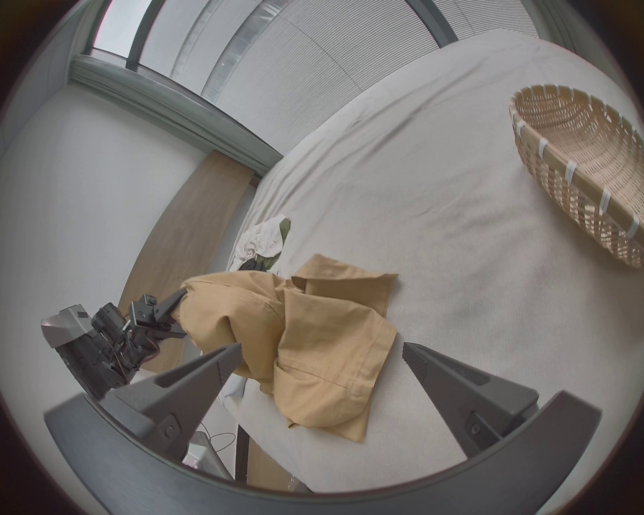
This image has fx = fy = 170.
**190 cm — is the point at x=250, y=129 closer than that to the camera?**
Yes.

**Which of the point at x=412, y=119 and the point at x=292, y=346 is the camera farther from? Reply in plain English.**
Of the point at x=412, y=119 and the point at x=292, y=346, the one farther from the camera is the point at x=412, y=119.

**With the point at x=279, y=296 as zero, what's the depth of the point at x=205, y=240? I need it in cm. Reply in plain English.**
In this image, the point at x=205, y=240 is behind the point at x=279, y=296 by roughly 67.8 cm.

